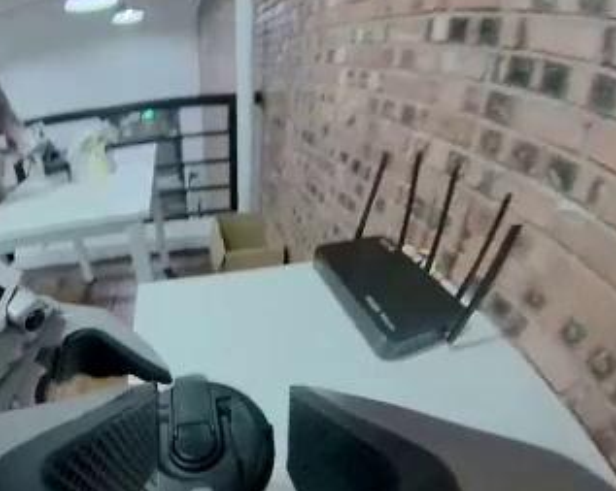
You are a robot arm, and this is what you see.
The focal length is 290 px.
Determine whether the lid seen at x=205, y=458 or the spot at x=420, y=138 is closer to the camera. the lid seen at x=205, y=458
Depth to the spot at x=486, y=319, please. 51.9 cm
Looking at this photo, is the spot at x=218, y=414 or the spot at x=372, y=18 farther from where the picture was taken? the spot at x=372, y=18
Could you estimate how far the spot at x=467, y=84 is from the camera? 48.8 cm
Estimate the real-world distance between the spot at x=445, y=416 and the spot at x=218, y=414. 32.6 cm
